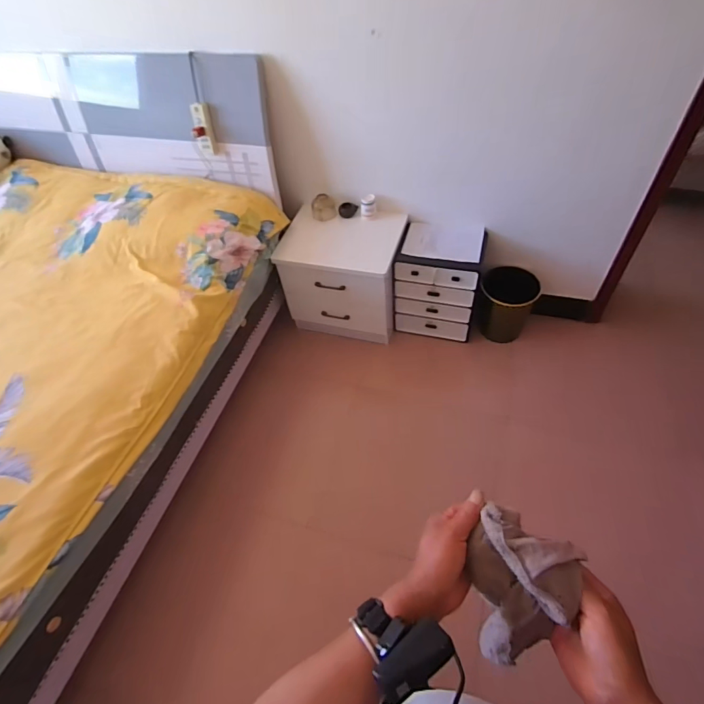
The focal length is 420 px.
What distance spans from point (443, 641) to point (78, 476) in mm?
1044

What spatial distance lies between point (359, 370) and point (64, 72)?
1.797 metres

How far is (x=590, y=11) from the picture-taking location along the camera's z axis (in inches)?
45.62

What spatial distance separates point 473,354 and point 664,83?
3.875 ft

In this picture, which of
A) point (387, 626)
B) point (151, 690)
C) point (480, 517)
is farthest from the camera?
point (151, 690)

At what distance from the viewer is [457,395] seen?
2.107 meters

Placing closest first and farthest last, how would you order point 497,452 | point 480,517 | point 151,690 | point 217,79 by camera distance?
1. point 480,517
2. point 151,690
3. point 217,79
4. point 497,452

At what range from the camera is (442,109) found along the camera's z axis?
5.101 feet

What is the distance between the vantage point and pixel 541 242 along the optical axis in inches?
65.85

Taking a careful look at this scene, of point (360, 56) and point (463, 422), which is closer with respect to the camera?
point (360, 56)

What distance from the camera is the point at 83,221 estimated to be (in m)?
1.679

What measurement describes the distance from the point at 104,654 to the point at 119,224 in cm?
143.5

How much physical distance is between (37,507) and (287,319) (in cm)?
121.7

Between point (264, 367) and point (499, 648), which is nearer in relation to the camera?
point (499, 648)

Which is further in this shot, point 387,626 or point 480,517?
point 480,517

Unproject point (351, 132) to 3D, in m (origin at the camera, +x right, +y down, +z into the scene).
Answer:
(-0.001, -0.898, 1.721)

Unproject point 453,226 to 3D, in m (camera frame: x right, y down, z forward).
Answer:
(0.415, -0.512, 1.716)

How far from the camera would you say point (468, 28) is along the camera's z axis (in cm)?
137.3

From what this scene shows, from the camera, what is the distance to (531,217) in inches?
63.92

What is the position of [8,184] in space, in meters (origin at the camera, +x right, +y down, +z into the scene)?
(-1.507, -0.735, 1.843)

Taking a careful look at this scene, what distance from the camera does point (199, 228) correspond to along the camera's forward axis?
4.914 feet

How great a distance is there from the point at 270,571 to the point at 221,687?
34.8 cm

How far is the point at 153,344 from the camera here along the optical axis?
1.294m
